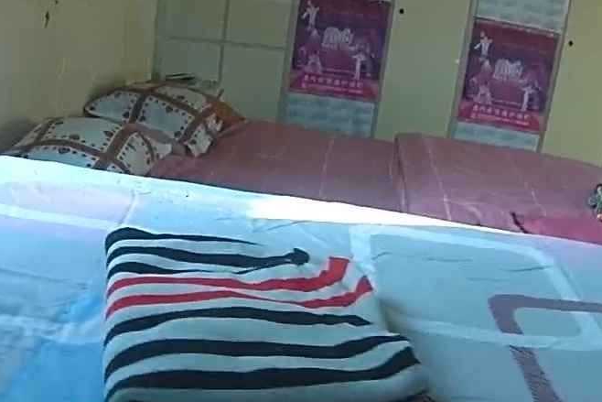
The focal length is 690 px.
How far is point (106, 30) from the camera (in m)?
2.123
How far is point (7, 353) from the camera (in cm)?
48.8
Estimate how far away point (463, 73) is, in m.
2.928
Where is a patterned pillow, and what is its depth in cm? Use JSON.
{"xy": [107, 145], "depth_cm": 149.5}
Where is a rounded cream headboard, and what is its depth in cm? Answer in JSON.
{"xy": [16, 21], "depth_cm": 149.8}
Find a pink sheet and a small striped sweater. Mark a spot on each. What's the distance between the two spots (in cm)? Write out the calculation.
Pink sheet: pixel (265, 157), depth ≈ 211.6 cm
Small striped sweater: pixel (234, 343), depth ≈ 47.4 cm
Gap in the image plane ≈ 38.7 cm
Depth gap = 211.6 - 47.4 = 164.2 cm
Straight-line distance = √(gap in the image plane² + depth gap²) = √(38.7² + 164.2²) = 168.7 cm
